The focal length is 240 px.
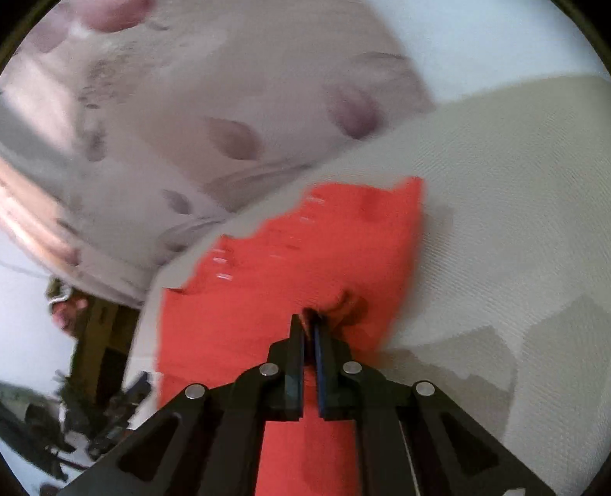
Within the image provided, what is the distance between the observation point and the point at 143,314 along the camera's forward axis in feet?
1.941

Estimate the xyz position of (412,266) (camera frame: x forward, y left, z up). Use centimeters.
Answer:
(14.9, -7.2, -1.2)

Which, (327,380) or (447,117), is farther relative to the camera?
(447,117)

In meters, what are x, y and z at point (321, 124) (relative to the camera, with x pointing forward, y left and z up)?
(0.271, -0.020, 0.156)

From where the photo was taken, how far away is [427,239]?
0.495 feet

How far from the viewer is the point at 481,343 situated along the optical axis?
94 millimetres

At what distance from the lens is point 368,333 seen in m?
0.147

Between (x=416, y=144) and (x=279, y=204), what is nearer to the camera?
(x=416, y=144)

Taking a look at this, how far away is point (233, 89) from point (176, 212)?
0.320m

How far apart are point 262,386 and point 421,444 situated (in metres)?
0.059

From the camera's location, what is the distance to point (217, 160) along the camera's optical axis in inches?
12.12

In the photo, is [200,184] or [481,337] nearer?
[481,337]

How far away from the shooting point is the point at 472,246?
4.94 inches

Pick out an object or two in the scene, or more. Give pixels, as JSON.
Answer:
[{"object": "red sweater", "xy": [290, 264]}]

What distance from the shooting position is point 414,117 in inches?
9.02

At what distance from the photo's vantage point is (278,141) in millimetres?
292

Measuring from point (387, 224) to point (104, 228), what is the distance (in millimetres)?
661

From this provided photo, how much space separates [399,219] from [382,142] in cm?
12.2
